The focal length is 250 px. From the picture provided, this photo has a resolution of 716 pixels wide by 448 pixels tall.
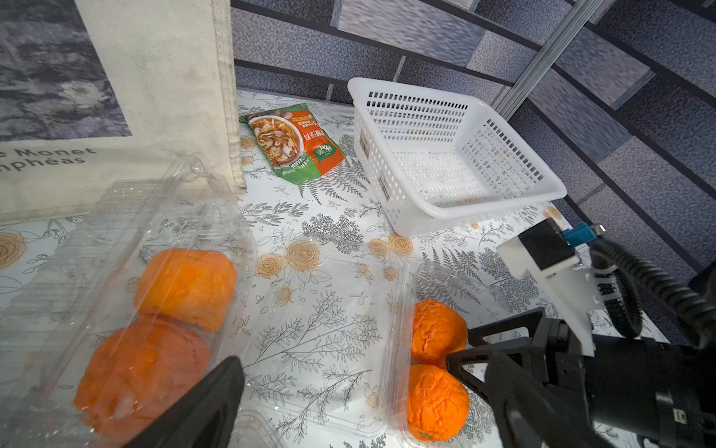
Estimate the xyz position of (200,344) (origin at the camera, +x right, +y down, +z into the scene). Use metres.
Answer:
(-0.121, 0.085, 0.188)

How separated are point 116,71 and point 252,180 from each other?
0.166 m

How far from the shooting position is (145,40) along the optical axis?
191 mm

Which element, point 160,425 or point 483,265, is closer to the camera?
point 160,425

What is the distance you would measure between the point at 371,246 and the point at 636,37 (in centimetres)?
70.3

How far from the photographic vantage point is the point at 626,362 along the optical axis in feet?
0.524

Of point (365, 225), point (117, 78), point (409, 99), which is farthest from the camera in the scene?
point (409, 99)

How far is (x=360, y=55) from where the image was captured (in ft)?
1.693

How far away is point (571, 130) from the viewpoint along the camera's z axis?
0.631 metres

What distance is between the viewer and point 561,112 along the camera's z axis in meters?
0.649

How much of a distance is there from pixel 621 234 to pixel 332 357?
68.8 centimetres

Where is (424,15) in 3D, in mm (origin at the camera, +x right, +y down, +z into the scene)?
(127, -390, 507)

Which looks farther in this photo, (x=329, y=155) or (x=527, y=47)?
(x=527, y=47)

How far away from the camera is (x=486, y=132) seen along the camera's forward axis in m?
0.533

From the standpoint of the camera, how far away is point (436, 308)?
269 mm

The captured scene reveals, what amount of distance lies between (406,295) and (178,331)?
241 millimetres

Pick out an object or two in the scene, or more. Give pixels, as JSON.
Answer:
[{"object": "lidded container", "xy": [116, 217]}]

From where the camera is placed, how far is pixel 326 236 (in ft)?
1.103
